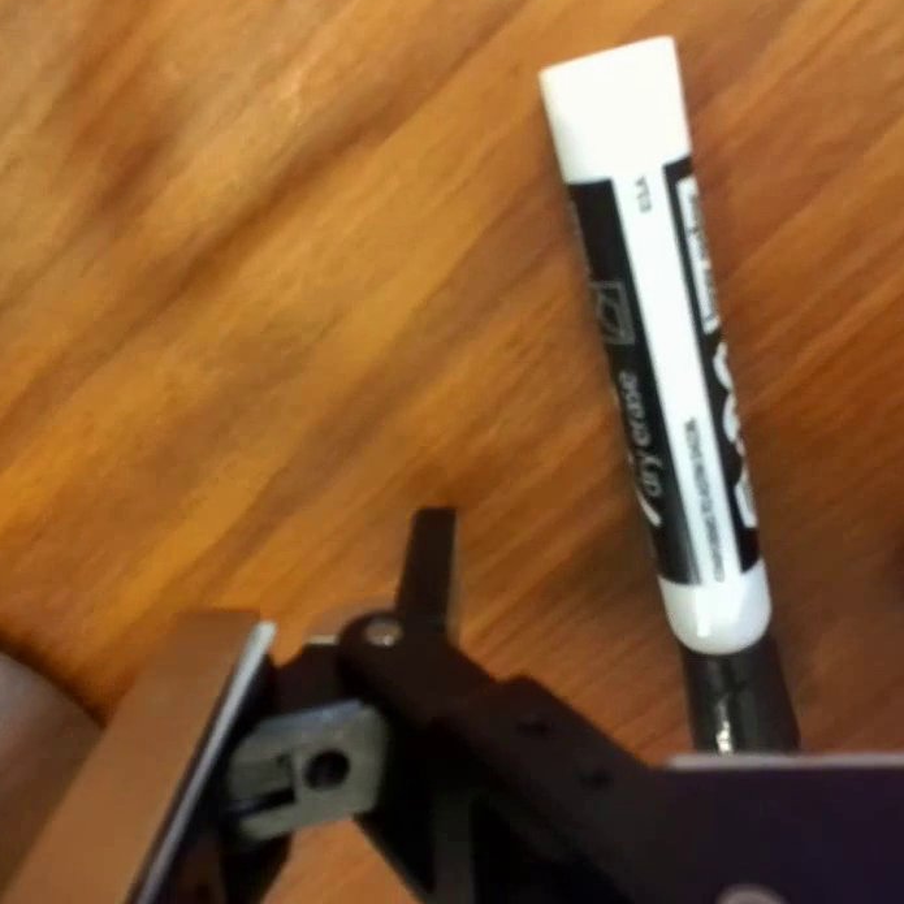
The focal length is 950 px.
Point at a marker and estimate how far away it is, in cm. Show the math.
Pixel: (614, 102)
Edges: (621, 412), (732, 392)
Size in pixels = sqrt((732 - 621)^2 + (412 - 392)^2) = 113 px
Physical size ≈ 1.7 cm
Depth = focal length * physical size / size in pixels = 950 * 1.7 / 113 = 14.3 cm
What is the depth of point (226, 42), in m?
0.146
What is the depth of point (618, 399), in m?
0.152
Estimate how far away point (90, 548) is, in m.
0.180
